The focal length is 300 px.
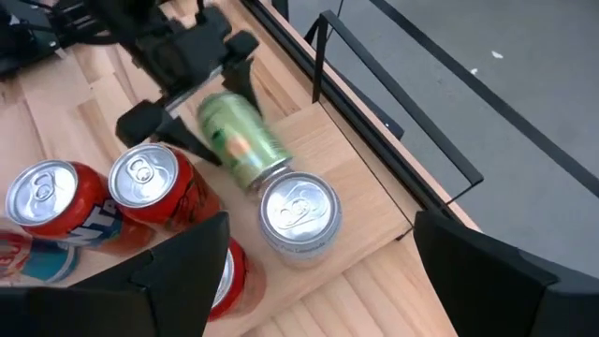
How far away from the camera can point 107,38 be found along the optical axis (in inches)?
20.74

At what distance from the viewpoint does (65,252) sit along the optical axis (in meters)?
0.310

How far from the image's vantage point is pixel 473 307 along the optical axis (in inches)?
3.04

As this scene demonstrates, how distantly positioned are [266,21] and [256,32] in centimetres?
2.4

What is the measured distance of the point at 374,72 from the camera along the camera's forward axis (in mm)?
251

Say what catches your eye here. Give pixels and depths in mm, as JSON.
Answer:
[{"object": "shelf", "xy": [328, 159], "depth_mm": 374}]

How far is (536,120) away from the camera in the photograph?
4.582ft

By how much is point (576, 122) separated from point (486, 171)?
52.6cm

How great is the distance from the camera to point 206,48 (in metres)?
0.286

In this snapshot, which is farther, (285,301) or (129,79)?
(129,79)

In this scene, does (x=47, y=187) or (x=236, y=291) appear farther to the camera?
(x=47, y=187)

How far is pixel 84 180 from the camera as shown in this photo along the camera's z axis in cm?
24.2

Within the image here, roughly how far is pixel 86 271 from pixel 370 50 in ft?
5.283

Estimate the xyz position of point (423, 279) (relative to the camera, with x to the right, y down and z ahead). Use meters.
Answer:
(0.148, 0.127, 0.352)

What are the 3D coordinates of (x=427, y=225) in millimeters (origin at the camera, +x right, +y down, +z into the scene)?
(42, 18, 98)

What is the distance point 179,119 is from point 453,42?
1731 mm

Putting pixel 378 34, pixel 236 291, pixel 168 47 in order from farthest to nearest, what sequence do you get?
pixel 378 34 > pixel 168 47 > pixel 236 291

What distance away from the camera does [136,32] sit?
0.294 m
